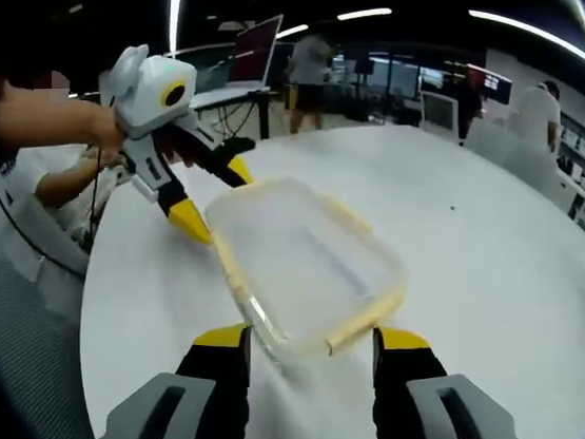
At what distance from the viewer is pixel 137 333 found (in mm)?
162

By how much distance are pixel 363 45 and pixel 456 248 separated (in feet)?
16.02

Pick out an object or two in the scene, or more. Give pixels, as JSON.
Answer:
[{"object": "container", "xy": [303, 259]}, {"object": "chair", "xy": [24, 322]}]

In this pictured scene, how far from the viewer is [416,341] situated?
0.254 feet

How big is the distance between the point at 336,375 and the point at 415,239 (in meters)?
0.20

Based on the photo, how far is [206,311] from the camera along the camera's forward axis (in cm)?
18.9

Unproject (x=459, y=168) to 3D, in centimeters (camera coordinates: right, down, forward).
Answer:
(45.5, -14.9, 48.1)

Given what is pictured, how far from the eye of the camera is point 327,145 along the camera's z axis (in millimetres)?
564

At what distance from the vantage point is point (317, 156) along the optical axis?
49.2 cm

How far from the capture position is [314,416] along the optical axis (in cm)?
11.3

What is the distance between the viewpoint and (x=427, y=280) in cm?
20.6

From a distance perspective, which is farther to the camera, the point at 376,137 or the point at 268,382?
the point at 376,137

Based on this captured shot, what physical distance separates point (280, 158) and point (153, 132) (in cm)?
33.2

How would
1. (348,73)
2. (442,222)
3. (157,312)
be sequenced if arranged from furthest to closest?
1. (348,73)
2. (442,222)
3. (157,312)

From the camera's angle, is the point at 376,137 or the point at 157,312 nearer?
the point at 157,312

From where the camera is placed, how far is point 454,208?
320 millimetres

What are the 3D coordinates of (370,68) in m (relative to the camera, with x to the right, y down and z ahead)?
(1.458, -3.000, 3.455)

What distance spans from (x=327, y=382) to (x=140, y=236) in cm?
31.2
